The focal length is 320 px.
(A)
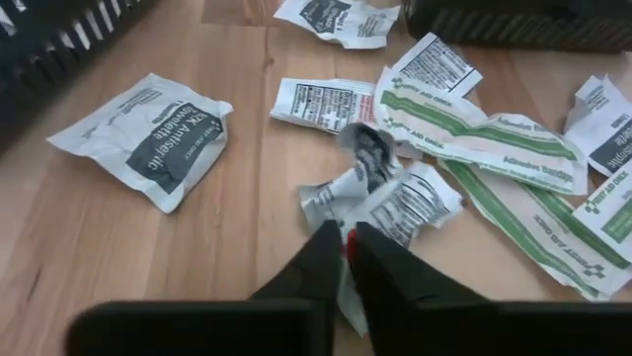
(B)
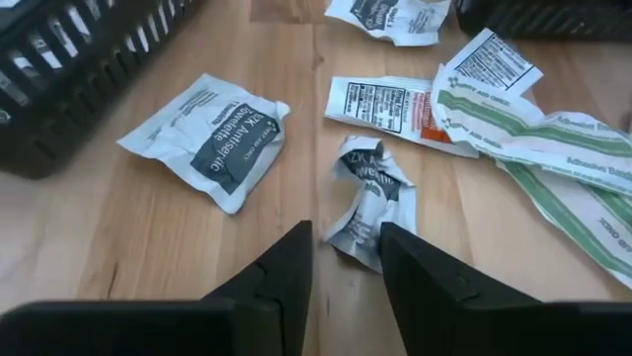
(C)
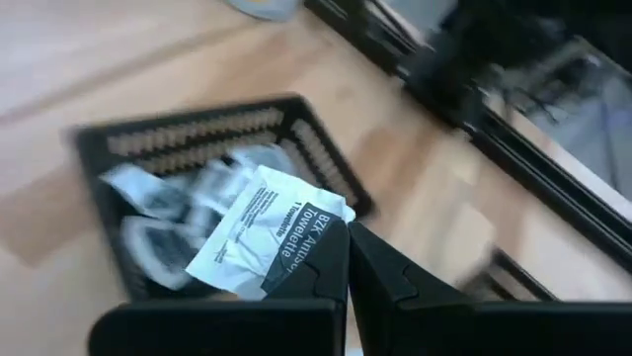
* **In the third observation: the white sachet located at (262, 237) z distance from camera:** 11.4 cm.
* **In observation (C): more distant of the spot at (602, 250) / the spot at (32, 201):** The spot at (602, 250).
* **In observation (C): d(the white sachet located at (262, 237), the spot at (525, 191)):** 41.9 cm.
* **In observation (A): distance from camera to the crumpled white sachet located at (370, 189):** 11.5 cm.
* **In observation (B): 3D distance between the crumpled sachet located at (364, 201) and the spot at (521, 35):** 12.0 cm.
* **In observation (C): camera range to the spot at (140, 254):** 18.4 cm.
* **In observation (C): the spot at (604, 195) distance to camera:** 47.6 cm.
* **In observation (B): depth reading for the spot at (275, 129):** 12.7 cm.
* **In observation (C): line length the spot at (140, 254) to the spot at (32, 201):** 7.4 cm.
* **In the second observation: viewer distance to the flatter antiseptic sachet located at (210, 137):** 12.0 cm.
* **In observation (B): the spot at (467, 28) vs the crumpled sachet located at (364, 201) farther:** The spot at (467, 28).
